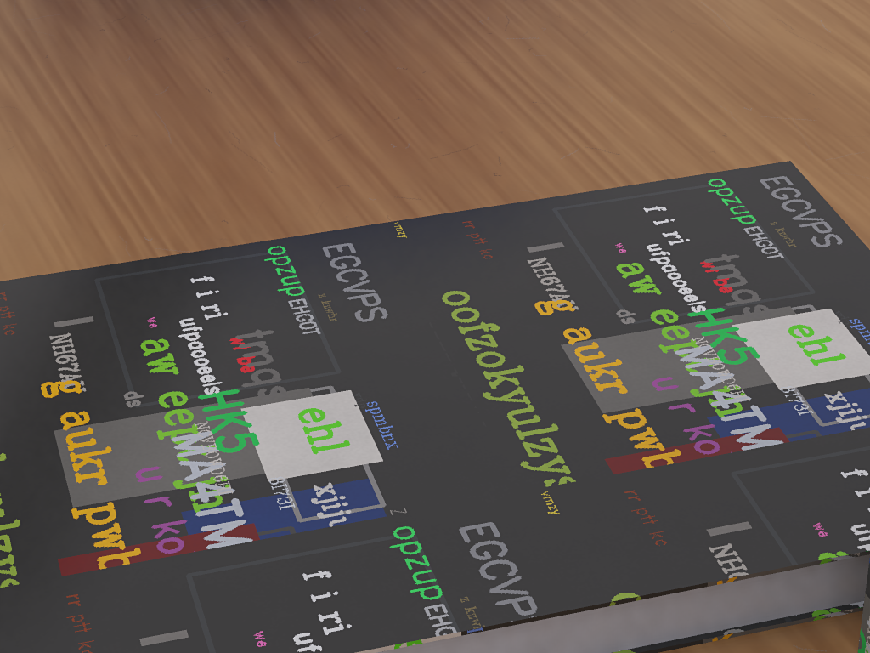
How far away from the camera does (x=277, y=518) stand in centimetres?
42.8

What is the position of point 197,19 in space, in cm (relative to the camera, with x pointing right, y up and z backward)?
(-7.1, 9.1, -65.4)

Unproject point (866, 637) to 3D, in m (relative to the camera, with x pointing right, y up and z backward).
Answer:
(0.080, -0.058, -0.410)

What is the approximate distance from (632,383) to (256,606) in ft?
0.34

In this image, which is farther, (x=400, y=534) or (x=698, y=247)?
(x=698, y=247)

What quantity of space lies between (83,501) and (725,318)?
0.15 metres

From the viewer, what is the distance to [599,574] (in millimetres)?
413

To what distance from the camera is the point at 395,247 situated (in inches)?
20.23

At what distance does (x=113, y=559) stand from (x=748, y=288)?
0.534 ft

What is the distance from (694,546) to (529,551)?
32 mm

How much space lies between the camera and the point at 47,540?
42.3cm

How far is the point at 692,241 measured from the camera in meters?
0.52

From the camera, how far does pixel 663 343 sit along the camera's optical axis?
1.570ft

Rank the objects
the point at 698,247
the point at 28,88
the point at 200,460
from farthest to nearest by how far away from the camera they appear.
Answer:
1. the point at 28,88
2. the point at 698,247
3. the point at 200,460

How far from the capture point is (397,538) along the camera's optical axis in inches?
16.63

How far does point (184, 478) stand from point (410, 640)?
6.7 centimetres

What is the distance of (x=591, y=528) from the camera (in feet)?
1.39

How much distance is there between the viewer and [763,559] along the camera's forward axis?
16.39 inches

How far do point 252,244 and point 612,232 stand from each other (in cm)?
8.5

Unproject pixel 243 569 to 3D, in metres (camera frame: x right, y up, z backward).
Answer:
(-0.036, -0.046, -0.415)

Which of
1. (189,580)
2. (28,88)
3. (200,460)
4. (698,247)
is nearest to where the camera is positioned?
(189,580)

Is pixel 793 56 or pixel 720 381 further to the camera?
pixel 793 56

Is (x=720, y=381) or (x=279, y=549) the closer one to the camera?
(x=279, y=549)
